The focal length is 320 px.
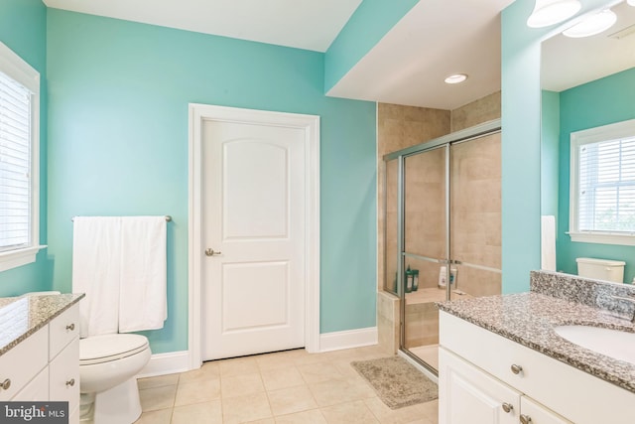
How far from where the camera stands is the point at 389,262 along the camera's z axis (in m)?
2.94

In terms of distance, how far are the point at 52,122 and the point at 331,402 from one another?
8.57 feet

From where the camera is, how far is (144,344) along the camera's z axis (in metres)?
1.91

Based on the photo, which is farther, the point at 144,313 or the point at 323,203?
the point at 323,203

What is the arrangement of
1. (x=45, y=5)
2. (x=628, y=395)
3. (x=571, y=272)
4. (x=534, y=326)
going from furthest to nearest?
(x=45, y=5)
(x=571, y=272)
(x=534, y=326)
(x=628, y=395)

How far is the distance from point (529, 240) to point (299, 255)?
1770 millimetres

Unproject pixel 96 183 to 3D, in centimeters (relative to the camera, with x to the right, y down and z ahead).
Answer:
(-154, -20, 225)

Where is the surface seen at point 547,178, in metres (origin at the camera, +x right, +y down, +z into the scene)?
(0.99, -0.15, 1.39)

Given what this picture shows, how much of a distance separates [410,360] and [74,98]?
311 centimetres

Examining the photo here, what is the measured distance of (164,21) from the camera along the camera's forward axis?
91.8 inches

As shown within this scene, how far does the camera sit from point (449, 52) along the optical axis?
200 centimetres

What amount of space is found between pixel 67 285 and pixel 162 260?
0.63m

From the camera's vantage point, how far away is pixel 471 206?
2.26m

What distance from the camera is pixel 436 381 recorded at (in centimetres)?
225

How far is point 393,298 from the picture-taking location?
2.75 meters

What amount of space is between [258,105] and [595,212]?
2.25m

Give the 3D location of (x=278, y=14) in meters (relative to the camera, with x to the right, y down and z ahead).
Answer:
(-0.27, -1.38, 2.25)

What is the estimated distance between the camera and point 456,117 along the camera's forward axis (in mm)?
3162

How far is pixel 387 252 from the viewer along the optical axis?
9.71 ft

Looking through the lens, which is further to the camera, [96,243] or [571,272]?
[96,243]

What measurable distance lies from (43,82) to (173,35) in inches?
36.0

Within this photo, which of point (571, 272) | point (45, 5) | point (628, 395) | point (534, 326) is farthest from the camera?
point (45, 5)

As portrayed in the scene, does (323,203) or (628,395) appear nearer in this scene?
(628,395)
